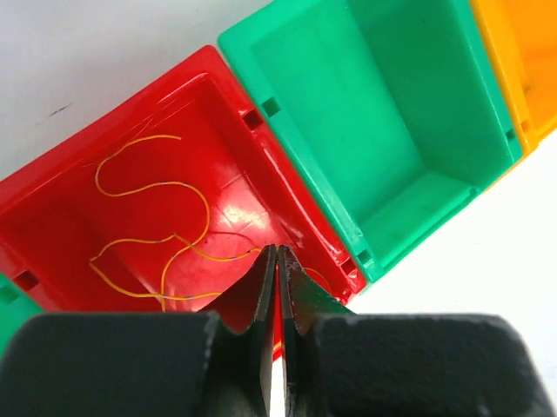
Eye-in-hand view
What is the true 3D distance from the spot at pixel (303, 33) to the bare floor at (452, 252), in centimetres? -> 22.2 cm
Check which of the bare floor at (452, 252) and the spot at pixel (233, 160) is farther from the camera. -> The bare floor at (452, 252)
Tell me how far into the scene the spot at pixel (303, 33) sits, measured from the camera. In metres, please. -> 0.220 m
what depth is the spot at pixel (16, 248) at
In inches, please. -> 5.2 in
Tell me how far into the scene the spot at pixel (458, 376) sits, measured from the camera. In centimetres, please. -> 3.0 cm
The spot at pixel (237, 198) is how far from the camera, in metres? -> 0.228 m
